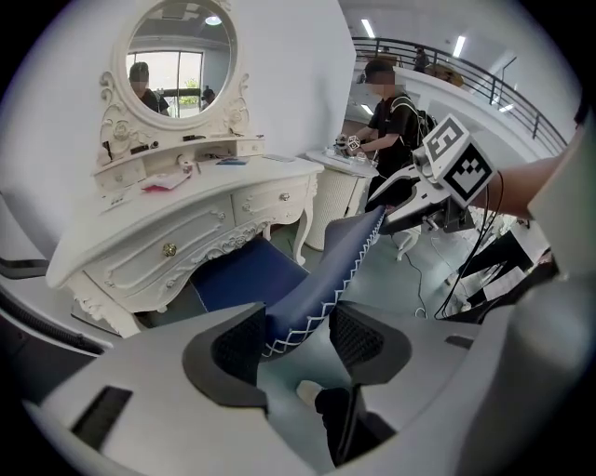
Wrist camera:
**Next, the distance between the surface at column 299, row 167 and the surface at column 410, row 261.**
163.8 centimetres

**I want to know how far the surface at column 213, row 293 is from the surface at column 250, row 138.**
67.5 centimetres

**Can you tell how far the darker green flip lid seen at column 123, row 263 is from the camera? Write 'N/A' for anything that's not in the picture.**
N/A

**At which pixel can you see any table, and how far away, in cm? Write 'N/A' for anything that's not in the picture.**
column 176, row 231, 26.0 centimetres

